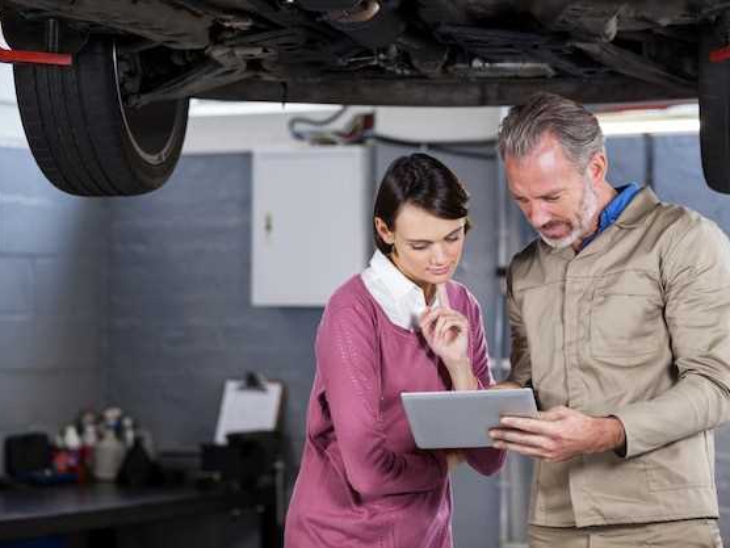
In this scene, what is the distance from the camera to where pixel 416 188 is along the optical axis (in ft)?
9.14

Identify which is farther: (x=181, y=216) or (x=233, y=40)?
(x=181, y=216)

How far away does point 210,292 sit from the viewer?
21.2 feet

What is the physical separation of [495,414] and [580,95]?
1.45 metres

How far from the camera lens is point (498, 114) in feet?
19.1

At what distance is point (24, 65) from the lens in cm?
312

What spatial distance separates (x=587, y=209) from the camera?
2.57 m

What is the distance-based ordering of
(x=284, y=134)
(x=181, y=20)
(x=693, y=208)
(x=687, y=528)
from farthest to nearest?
(x=284, y=134) > (x=693, y=208) > (x=181, y=20) > (x=687, y=528)

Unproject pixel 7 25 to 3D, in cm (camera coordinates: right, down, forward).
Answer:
(-78, -54, 301)

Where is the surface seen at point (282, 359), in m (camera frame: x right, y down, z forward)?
(-0.38, 0.39, 6.28)

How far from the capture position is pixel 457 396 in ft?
7.95

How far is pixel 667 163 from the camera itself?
549 centimetres

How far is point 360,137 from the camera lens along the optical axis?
6.02 meters

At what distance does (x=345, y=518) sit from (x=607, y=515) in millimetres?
561

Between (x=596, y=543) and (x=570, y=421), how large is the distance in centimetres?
27

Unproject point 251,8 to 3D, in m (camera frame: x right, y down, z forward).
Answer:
(-0.23, -0.54, 2.80)

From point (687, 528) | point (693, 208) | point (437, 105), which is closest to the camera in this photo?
point (687, 528)

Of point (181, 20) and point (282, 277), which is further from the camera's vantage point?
point (282, 277)

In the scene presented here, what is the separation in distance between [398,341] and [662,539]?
0.68m

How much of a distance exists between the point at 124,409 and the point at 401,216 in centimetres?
405

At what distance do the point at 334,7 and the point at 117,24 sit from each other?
51 cm

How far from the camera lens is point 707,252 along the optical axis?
244 cm

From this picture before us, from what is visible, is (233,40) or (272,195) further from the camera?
(272,195)
